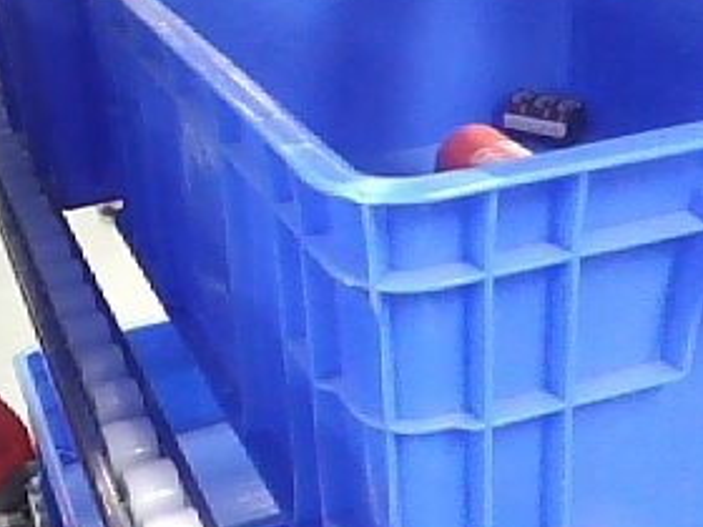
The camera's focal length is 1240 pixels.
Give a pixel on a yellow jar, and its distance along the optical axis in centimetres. not in view
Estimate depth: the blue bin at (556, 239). around 35.2 cm
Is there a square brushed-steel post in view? no
